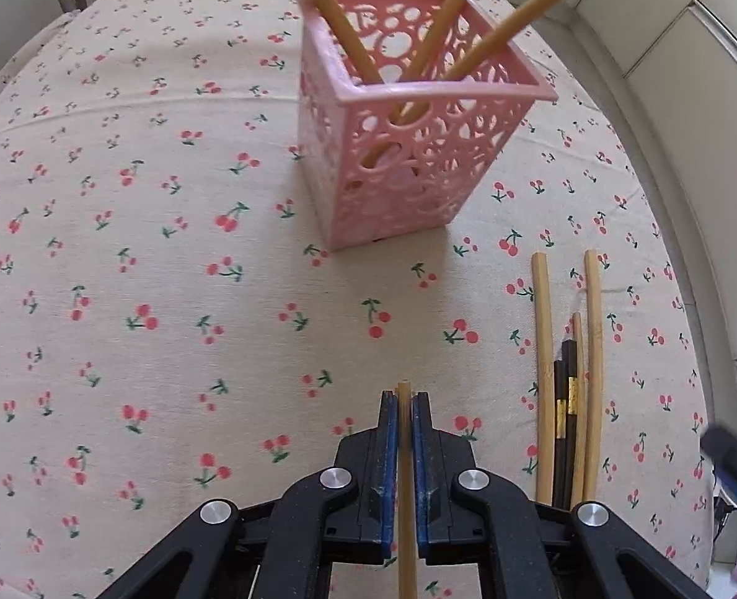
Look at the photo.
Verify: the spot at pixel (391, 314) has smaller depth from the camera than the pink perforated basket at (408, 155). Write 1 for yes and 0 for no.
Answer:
0
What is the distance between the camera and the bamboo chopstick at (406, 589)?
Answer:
10.5 cm
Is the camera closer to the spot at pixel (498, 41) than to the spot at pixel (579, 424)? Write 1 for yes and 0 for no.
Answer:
1
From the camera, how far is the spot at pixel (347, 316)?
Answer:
17.2 cm
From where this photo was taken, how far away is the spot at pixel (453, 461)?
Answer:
8.3 cm
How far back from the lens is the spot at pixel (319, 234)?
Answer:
18.4 cm
